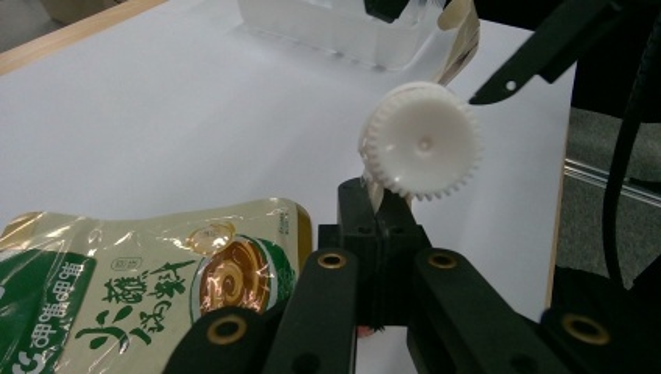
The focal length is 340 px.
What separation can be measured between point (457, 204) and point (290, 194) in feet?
0.396

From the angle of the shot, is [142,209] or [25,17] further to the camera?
[25,17]

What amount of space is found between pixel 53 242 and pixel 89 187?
0.056m

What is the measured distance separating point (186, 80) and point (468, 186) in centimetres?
27.8

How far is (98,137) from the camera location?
0.901ft

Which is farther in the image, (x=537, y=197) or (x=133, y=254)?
(x=537, y=197)

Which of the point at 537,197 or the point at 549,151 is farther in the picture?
the point at 549,151

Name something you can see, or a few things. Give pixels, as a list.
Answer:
- white ribbed cap (421, 141)

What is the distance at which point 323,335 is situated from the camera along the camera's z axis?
0.054m

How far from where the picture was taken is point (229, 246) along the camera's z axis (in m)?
0.198

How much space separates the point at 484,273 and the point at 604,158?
1231 mm

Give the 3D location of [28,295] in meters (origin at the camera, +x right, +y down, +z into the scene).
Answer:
(-0.156, 0.057, 0.174)

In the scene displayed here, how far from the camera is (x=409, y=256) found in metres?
0.081

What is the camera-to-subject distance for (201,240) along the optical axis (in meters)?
0.204

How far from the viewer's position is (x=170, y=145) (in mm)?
272

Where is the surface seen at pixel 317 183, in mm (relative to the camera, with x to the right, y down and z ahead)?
(-9, -2, 252)

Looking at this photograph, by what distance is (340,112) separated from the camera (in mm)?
306

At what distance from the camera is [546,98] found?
13.11 inches
